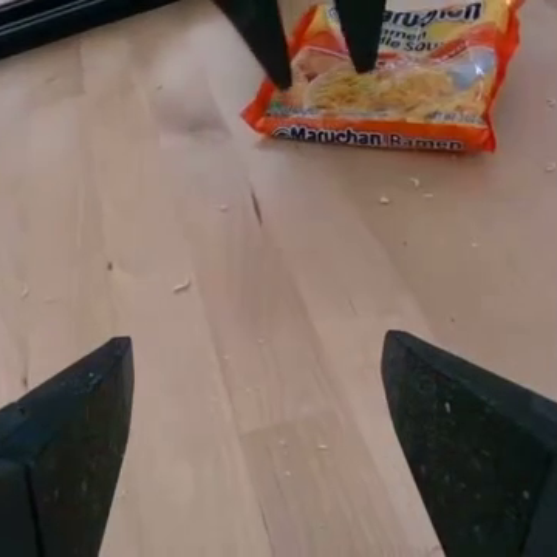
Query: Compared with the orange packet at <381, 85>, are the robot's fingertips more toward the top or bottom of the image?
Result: bottom
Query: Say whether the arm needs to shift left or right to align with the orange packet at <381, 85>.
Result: right
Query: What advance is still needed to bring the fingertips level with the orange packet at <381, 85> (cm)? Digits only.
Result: 21.7
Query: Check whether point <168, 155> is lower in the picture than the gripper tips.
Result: no
